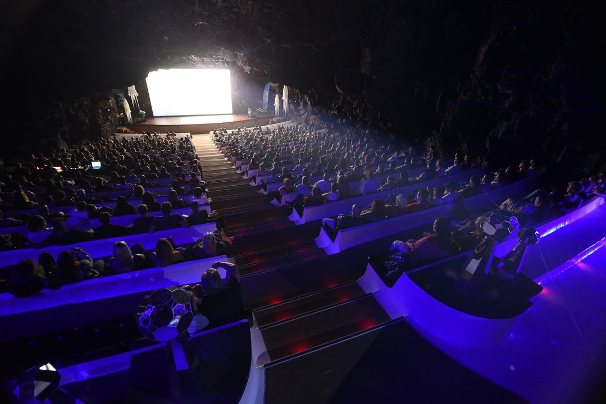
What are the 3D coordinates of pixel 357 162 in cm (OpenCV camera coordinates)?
(225, -164, 1053)

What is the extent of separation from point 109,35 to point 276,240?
15320 mm

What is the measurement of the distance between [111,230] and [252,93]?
98.5 feet

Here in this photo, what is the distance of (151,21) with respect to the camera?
1279 centimetres

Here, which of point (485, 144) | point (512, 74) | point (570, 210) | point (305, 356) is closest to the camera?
point (305, 356)

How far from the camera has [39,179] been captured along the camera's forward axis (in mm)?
8484

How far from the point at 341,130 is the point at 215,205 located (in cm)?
1424

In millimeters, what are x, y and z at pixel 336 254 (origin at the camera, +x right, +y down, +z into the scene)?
(686, 1087, 5273)

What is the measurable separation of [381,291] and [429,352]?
1058 mm

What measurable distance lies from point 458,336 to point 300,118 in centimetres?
2415

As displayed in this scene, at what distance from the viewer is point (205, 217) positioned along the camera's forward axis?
18.3 ft

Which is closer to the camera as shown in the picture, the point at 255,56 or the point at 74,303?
the point at 74,303

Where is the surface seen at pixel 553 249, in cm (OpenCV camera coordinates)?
(516, 99, 524)

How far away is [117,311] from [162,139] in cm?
1544

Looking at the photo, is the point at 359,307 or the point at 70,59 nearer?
the point at 359,307

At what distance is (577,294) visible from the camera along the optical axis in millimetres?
4355

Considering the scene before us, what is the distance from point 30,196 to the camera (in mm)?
7051

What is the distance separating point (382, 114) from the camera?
15.6 m

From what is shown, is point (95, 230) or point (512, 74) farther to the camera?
point (512, 74)

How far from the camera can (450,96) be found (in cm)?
1266

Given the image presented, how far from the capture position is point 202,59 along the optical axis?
21.2m

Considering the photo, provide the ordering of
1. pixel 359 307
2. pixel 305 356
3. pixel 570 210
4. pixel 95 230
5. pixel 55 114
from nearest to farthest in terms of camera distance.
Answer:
1. pixel 305 356
2. pixel 359 307
3. pixel 95 230
4. pixel 570 210
5. pixel 55 114

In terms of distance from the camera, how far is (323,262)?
5098mm
